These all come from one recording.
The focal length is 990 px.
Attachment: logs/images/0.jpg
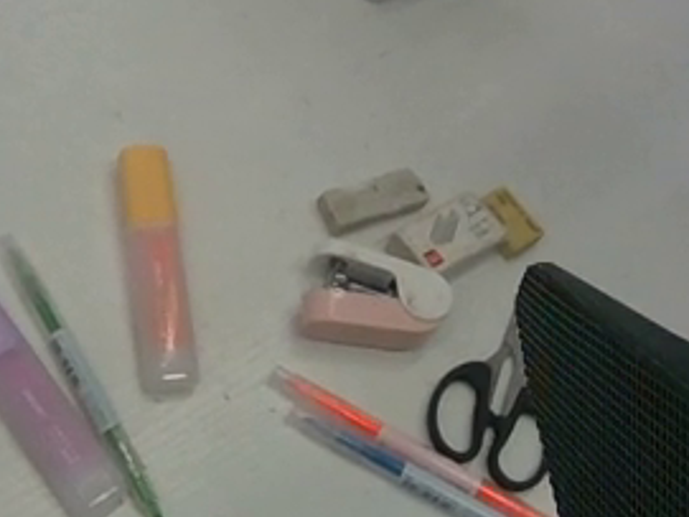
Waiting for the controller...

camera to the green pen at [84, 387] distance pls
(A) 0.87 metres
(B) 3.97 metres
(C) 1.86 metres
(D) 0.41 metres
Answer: D
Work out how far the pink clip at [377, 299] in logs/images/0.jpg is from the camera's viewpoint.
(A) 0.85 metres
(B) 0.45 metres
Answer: B
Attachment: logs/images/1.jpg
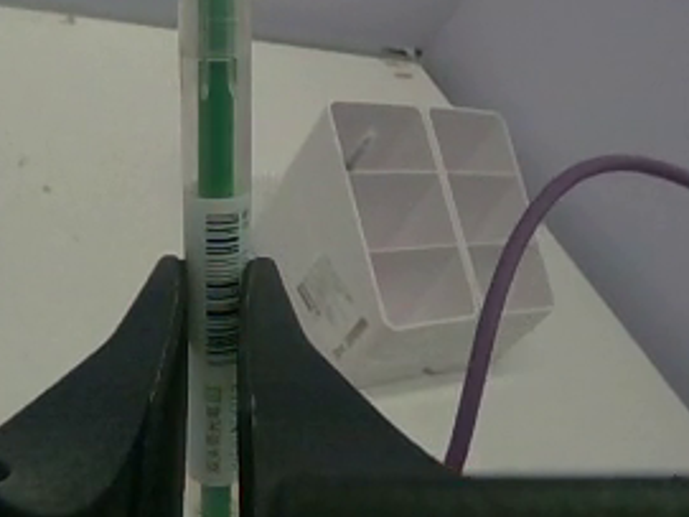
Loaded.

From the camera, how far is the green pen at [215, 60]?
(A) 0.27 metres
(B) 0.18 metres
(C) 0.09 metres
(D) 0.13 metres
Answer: D
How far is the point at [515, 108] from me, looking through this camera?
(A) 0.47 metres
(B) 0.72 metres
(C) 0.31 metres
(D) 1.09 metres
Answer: D
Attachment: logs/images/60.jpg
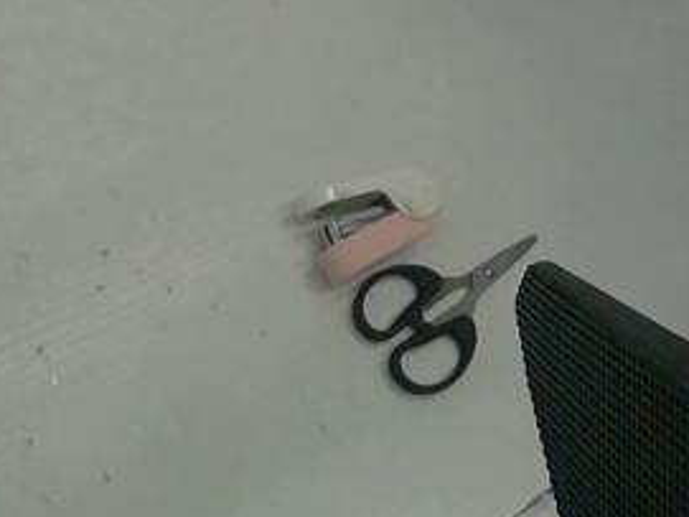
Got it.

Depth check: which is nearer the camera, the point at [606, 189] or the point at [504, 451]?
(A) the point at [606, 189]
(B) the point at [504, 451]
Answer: B
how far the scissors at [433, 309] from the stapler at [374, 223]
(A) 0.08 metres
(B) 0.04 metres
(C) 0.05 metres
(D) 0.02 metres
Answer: C
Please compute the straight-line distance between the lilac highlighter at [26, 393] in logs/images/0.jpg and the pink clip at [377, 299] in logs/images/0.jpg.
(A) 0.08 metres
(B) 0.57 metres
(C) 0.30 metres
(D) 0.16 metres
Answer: D
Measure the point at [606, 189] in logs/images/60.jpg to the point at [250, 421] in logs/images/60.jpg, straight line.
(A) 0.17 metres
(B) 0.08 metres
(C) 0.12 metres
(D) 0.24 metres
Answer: D
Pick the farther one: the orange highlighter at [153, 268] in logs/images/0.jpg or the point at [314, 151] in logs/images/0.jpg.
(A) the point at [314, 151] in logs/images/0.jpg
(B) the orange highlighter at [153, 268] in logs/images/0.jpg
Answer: A
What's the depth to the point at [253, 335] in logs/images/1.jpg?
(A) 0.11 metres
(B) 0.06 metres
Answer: A
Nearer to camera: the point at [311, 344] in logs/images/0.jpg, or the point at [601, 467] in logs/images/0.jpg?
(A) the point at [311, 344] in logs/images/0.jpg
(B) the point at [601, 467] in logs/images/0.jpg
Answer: B
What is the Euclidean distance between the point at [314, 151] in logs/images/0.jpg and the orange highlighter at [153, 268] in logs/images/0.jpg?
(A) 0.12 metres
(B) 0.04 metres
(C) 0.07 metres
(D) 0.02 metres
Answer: A
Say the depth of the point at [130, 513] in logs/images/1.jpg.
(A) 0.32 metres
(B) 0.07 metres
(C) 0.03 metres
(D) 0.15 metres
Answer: B
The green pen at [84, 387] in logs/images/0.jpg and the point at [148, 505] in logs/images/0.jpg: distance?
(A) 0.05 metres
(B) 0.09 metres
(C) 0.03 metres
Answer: A
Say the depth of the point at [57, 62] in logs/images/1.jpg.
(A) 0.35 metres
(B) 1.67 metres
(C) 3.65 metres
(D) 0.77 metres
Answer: D
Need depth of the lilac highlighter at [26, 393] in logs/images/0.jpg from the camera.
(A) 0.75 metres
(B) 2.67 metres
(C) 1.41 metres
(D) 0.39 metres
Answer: D
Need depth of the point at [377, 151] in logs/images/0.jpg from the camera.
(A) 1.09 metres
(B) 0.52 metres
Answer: B
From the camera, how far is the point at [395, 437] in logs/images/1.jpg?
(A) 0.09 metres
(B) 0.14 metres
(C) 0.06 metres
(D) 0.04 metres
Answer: A
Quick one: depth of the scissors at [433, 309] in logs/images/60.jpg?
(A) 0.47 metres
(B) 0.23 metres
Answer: A
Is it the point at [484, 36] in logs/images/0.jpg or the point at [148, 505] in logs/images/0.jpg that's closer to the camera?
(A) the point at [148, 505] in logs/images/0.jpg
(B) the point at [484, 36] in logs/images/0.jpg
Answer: A
